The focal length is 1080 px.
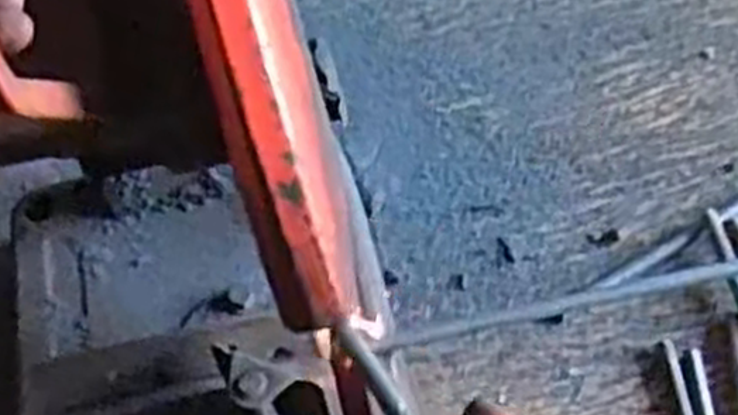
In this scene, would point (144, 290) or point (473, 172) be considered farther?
point (473, 172)

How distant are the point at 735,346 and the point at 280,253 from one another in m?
0.48

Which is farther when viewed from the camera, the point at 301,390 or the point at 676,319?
the point at 676,319

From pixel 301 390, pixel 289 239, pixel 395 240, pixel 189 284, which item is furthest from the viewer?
pixel 395 240

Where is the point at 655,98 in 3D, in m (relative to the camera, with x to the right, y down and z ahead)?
(0.247, -0.094, 0.921)

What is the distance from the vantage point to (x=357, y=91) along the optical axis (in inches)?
37.46

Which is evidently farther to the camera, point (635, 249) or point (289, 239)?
point (635, 249)

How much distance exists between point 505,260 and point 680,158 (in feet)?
0.57

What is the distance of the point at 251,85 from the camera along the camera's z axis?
37.4 centimetres

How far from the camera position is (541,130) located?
2.996 ft

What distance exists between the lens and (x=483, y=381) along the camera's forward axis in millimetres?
785

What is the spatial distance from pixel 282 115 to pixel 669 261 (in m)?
0.51

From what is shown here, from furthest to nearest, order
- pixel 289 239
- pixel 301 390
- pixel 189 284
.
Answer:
pixel 189 284, pixel 301 390, pixel 289 239

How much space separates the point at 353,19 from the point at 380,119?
0.13 meters

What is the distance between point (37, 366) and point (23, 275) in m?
0.09

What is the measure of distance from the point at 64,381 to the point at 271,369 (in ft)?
0.49

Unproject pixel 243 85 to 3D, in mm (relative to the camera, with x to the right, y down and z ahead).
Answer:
(-43, -42, 373)

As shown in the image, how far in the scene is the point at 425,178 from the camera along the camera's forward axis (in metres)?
0.89

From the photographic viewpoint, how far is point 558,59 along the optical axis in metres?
0.96

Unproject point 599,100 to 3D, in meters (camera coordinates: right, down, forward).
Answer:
(0.199, -0.092, 0.927)

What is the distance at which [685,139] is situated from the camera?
35.07 inches

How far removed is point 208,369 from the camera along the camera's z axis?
0.71 metres

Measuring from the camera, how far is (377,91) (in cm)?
94.9
